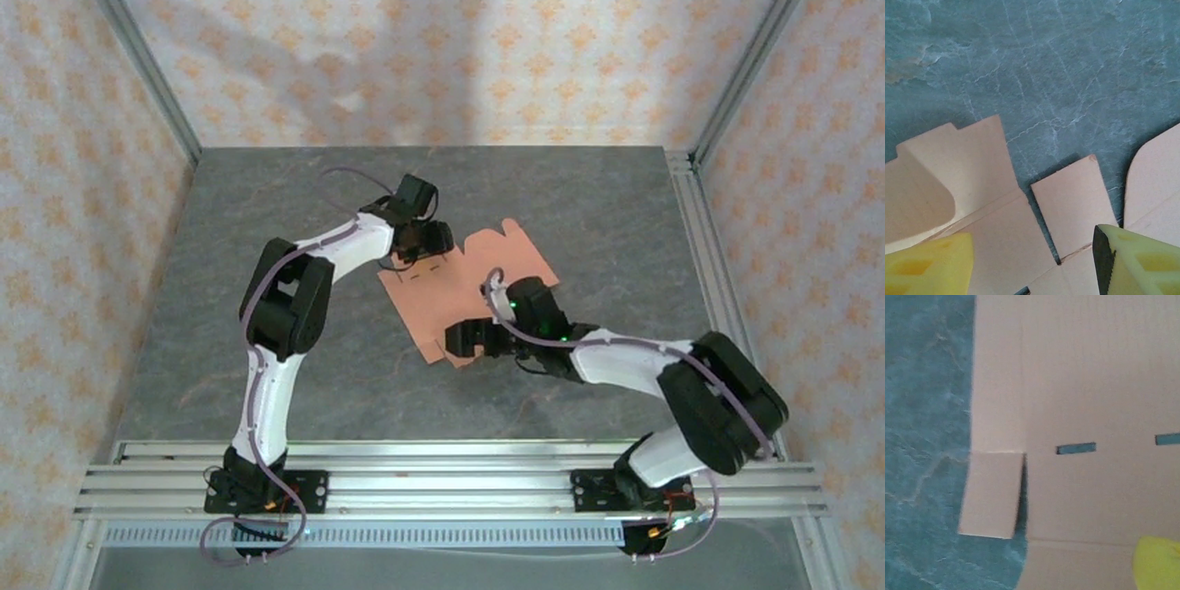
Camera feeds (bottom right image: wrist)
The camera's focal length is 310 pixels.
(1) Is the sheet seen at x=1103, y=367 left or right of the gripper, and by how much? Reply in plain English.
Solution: 5.1 centimeters right, approximately.
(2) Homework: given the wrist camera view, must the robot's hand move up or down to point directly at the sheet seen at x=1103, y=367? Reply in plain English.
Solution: Up from the camera's view.
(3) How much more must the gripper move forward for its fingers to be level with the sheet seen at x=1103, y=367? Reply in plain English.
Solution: 7.8 centimeters more.
